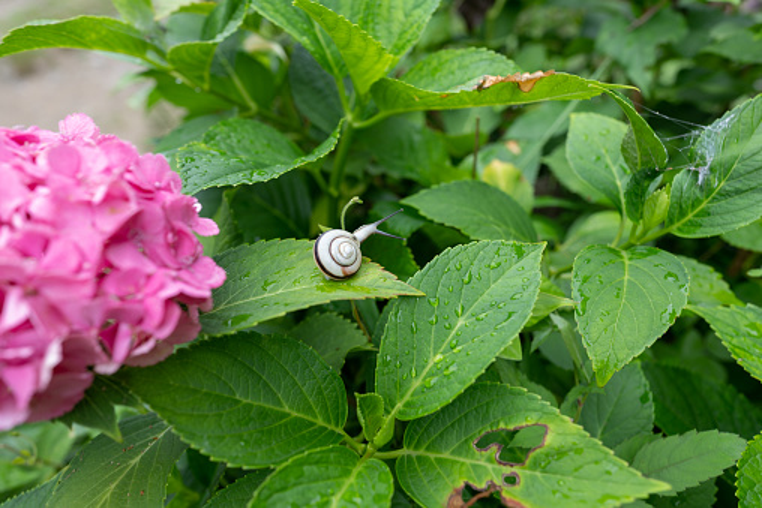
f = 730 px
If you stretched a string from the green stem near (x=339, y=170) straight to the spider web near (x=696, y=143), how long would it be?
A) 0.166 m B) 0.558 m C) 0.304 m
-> A
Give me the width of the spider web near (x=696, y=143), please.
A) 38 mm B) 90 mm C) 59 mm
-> A
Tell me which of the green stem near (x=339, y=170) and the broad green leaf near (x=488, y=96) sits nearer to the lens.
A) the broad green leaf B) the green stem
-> A
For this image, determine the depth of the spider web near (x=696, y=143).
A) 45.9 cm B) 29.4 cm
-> B
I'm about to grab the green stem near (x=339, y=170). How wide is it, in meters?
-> 0.006 m.
